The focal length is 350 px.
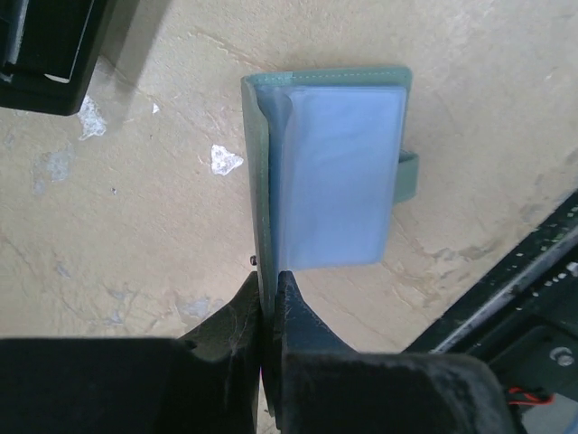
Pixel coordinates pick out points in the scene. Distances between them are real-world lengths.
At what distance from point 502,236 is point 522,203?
0.076 feet

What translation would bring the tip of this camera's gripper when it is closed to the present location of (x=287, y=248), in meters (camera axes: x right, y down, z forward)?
(0.005, -0.010, 0.036)

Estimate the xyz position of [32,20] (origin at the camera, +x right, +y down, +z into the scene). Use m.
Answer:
(-0.088, -0.067, 0.118)

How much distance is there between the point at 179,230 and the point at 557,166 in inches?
8.55

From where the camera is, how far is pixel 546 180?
0.640 ft

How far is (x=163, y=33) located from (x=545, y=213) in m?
0.228

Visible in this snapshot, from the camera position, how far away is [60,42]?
0.127 m

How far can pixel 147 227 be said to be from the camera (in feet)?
0.684

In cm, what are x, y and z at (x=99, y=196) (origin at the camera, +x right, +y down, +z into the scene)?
(-11.0, -1.3, 19.8)

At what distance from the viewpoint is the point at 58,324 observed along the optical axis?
0.816 ft

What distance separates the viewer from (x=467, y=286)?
23.3cm

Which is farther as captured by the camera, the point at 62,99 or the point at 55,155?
the point at 55,155

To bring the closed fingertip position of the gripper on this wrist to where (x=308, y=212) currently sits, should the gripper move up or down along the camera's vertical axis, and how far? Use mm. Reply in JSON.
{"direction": "up", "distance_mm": 29}

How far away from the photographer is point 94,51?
138 mm

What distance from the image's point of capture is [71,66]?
0.443 ft

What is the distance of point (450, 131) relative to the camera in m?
0.181

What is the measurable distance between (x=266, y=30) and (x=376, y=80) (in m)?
0.054

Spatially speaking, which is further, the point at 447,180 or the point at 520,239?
the point at 520,239

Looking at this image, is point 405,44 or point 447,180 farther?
point 447,180

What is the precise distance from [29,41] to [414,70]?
15.6cm

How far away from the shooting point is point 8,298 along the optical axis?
9.29 inches

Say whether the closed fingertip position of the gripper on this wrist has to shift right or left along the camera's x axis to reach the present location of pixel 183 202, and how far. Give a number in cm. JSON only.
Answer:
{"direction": "left", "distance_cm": 5.4}

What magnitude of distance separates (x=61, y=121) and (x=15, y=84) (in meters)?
0.055

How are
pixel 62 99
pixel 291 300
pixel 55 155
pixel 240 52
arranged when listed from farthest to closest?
1. pixel 55 155
2. pixel 240 52
3. pixel 62 99
4. pixel 291 300

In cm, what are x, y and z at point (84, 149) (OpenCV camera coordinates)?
(-11.1, -3.7, 18.4)

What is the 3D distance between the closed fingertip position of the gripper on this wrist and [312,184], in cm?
4.9

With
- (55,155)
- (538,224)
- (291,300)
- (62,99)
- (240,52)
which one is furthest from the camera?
(538,224)
